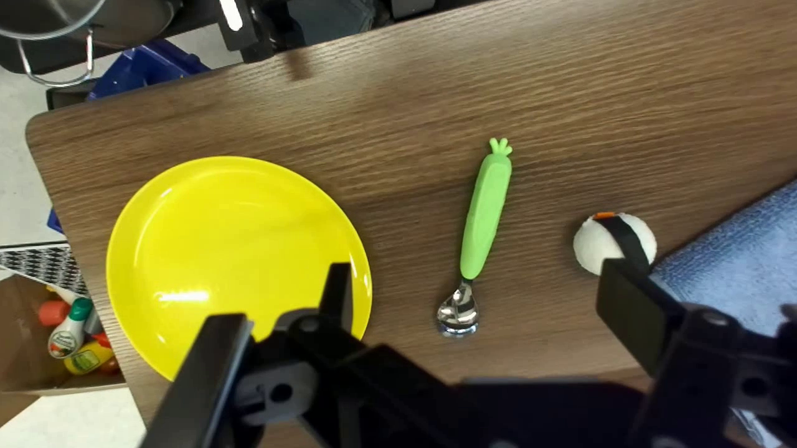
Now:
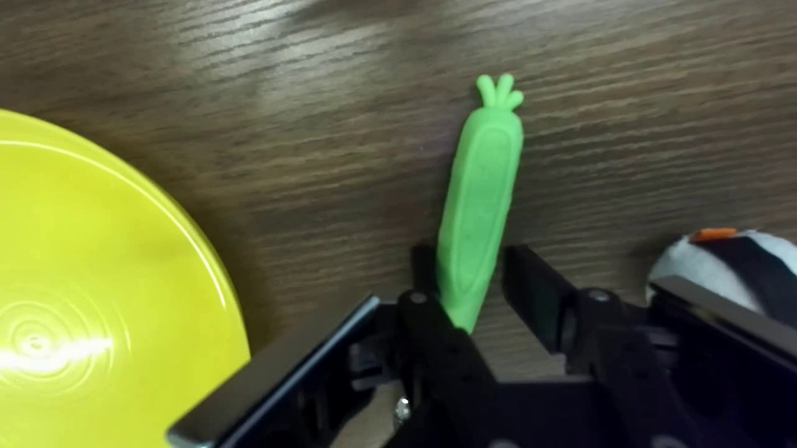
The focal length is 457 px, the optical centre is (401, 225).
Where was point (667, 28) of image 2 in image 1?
[580, 114]
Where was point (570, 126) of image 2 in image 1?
[534, 161]
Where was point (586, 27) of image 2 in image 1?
[541, 113]
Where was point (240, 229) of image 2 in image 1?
[360, 216]
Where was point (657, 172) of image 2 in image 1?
[579, 184]
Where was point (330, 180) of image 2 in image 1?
[410, 190]
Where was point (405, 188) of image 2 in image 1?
[449, 194]
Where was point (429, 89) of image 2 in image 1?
[463, 143]
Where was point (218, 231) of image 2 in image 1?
[348, 218]
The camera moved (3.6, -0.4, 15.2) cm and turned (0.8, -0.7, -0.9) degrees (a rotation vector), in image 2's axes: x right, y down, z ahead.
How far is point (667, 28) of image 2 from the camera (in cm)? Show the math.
Same point in image 1: (580, 114)
Lens distortion: small
With the camera's turn undone = (580, 114) rotated by (-0.8, 0.7, 0.9) degrees = (588, 123)
Shift in y = 123 - 28 = 95 px
Pixels from centre = 123 - 225 = -102 px
Depth = (focal length * move down - pixels from centre * move ahead) / shift = (457 * (-0.4) - (-102) * 15.2) / 95 = (-182.8 - (-1550.4)) / 95 = 1367.6 / 95 = 14.4 cm
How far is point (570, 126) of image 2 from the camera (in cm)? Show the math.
Same point in image 1: (534, 161)
Lens distortion: small
With the camera's turn undone = (534, 161) rotated by (-0.8, 0.7, 0.9) degrees = (541, 169)
Shift in y = 169 - 126 = 43 px
Pixels from centre = 169 - 225 = -56 px
Depth = (focal length * move down - pixels from centre * move ahead) / shift = (457 * (-0.4) - (-56) * 15.2) / 43 = (-182.8 - (-851.2)) / 43 = 668.4 / 43 = 15.5 cm
